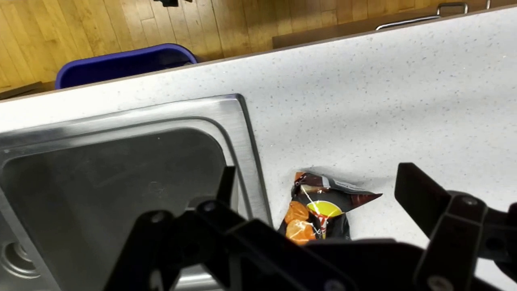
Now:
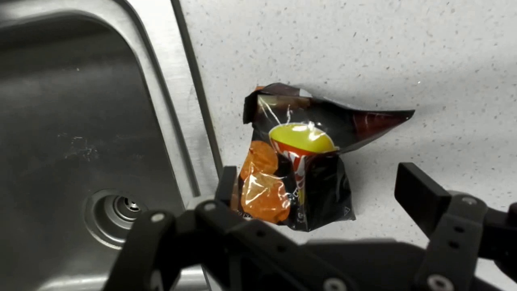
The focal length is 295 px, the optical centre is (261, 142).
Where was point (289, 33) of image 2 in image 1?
[313, 140]
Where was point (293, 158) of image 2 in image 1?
[320, 219]
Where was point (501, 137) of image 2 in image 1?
hidden
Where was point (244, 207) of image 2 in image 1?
[288, 239]
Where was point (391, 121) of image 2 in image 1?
[371, 198]
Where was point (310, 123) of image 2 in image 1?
[328, 200]
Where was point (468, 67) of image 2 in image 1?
[415, 157]
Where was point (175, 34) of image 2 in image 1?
[247, 141]
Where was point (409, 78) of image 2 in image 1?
[382, 162]
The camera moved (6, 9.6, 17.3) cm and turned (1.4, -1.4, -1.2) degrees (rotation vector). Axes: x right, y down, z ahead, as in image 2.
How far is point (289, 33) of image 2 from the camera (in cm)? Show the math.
In image 1: (313, 140)
Lens distortion: small
With the camera's turn undone = (313, 140) rotated by (-1.4, 1.4, 1.2) degrees = (320, 148)
Shift in y = 148 - 33 = 115 px
Pixels from centre = 148 - 142 = 6 px
Depth = (focal length · move down - pixels from centre · move ahead) / shift = (295 · 9.6 - 6 · 17.3) / 115 = (2832 - 103.8) / 115 = 2728.2 / 115 = 23.7 cm
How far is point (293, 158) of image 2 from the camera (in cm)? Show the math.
In image 1: (320, 219)
Lens distortion: small
With the camera's turn undone = (320, 219) rotated by (-1.4, 1.4, 1.2) degrees = (326, 228)
Shift in y = 228 - 158 = 70 px
Pixels from centre = 228 - 142 = 86 px
Depth = (focal length · move down - pixels from centre · move ahead) / shift = (295 · 9.6 - 86 · 17.3) / 70 = (2832 - 1487.8) / 70 = 1344.2 / 70 = 19.2 cm
